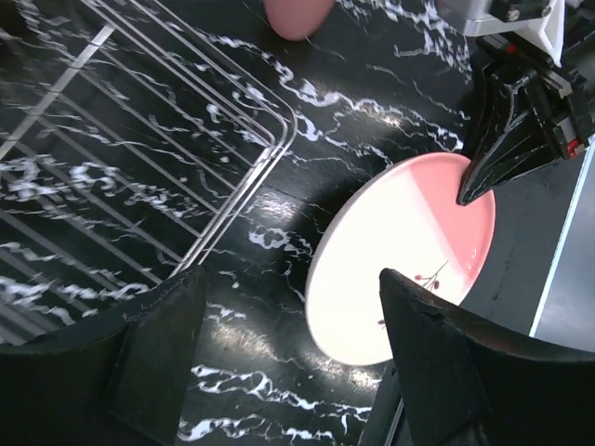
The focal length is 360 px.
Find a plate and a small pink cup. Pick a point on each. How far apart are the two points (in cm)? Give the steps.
Plate: pixel (402, 223), depth ≈ 32.0 cm
Small pink cup: pixel (294, 19), depth ≈ 35.0 cm
Offset across the image ≈ 22.1 cm
Depth offset = 35.0 − 32.0 = 3.0 cm
Straight-line distance = √(offset across the image² + depth offset²) = √(22.1² + 3.0²) = 22.3 cm
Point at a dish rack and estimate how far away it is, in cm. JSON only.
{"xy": [141, 138], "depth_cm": 37.9}
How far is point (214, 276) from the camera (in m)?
0.389
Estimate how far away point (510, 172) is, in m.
0.300
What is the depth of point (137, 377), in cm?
8.3
